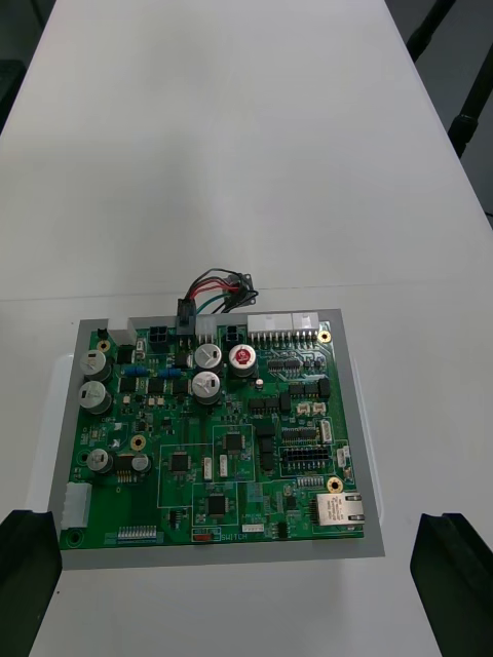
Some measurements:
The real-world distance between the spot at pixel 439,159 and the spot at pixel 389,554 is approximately 21.4 in.
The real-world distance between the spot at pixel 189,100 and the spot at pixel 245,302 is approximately 17.9 in.
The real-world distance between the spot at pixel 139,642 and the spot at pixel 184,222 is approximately 17.9 in.
